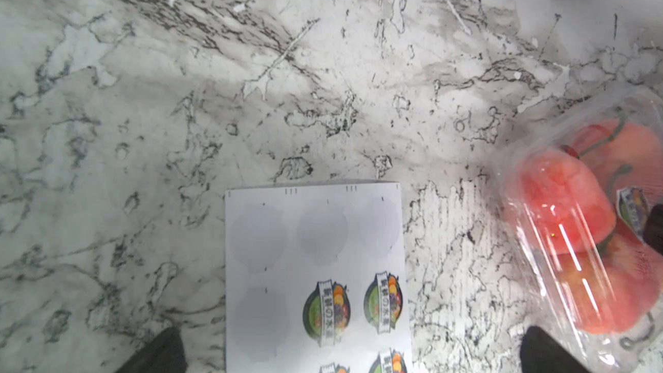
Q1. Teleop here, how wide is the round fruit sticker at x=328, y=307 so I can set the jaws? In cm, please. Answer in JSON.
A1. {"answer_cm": 2}

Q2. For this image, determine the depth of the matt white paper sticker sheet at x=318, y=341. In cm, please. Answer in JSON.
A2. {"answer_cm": 13}

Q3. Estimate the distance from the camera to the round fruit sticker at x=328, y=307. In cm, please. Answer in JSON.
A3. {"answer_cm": 13}

